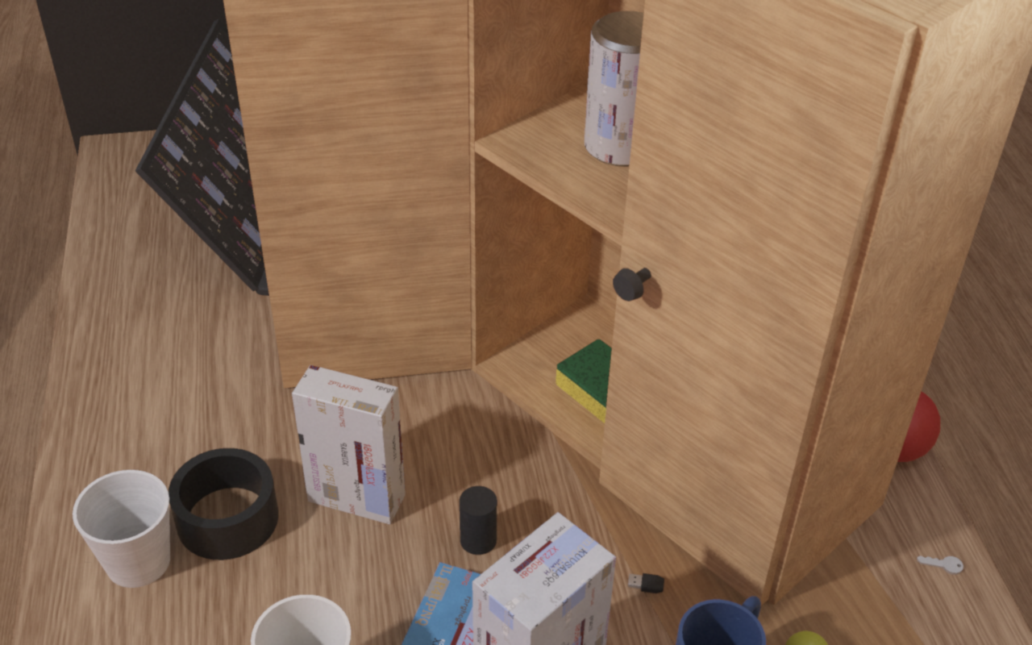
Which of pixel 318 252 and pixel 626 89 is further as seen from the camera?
pixel 318 252

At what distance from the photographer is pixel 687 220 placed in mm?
967

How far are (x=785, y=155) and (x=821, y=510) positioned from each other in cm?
37.6

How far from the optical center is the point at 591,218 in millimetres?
1081

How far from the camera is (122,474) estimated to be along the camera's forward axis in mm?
1147

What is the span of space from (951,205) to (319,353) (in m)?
0.654

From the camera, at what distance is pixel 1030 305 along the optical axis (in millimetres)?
2858

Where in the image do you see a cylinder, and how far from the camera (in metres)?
(478, 520), 1.151 metres

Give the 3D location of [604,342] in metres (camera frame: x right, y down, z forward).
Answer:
(0.093, 0.021, 1.340)

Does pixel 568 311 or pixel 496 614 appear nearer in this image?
pixel 496 614

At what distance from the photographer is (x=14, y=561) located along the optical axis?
7.553 ft

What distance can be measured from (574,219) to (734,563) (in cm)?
40.5

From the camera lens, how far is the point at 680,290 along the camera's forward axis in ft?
3.325

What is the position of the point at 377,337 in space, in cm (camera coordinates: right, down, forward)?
(-14.2, 1.5, 130.7)

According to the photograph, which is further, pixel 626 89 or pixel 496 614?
pixel 626 89

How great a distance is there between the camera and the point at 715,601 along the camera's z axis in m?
1.040

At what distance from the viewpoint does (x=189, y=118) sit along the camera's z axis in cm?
143.8

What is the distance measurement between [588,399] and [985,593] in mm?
416
